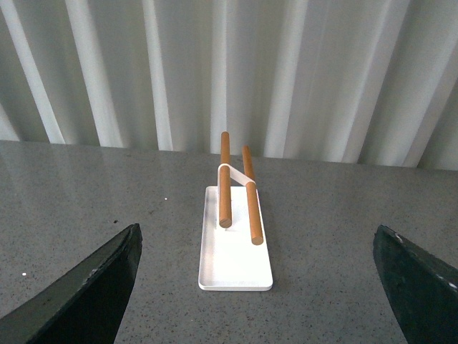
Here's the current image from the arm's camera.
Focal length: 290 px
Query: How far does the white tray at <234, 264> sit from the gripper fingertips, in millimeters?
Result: 354 millimeters.
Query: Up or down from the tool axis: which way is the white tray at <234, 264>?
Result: Down.
